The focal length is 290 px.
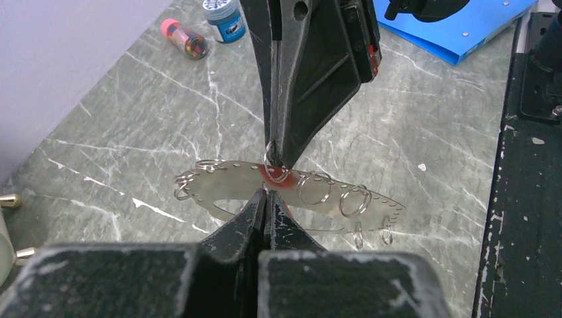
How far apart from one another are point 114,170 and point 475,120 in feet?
1.72

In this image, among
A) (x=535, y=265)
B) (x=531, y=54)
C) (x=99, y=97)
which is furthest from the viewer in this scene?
(x=99, y=97)

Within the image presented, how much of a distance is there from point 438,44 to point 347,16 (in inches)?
12.95

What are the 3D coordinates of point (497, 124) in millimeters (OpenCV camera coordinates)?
(269, -45, 351)

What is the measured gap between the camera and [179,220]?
0.38 meters

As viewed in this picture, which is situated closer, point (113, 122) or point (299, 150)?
point (299, 150)

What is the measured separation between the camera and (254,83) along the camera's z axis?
1.593 feet

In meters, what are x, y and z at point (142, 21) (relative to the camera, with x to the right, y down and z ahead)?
(-0.316, -0.319, 0.648)

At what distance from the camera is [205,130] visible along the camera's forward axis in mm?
454

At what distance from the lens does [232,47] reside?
550 mm

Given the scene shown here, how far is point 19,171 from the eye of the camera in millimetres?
502

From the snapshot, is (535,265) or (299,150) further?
(535,265)

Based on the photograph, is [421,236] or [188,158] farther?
[188,158]

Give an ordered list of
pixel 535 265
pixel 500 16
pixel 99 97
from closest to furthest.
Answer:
pixel 535 265, pixel 500 16, pixel 99 97

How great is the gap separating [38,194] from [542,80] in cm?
74.9

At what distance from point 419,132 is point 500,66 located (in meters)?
0.16

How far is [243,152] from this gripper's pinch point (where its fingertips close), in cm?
27.2

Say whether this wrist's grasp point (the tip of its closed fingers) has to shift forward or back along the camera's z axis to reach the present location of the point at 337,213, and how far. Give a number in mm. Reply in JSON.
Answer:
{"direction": "forward", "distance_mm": 34}

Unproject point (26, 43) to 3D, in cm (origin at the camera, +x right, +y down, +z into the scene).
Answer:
(-42.8, -19.8, 47.9)

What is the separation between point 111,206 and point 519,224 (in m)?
0.51

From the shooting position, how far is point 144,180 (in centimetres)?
43.0

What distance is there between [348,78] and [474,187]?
238mm

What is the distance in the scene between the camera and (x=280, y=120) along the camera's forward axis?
0.15 meters

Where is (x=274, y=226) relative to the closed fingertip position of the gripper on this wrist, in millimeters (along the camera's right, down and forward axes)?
(4, 4, -55)

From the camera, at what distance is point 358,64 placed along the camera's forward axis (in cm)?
18.1

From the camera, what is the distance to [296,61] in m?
0.15

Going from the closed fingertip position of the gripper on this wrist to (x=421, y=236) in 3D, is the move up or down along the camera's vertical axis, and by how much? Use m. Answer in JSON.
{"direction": "down", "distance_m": 0.064}
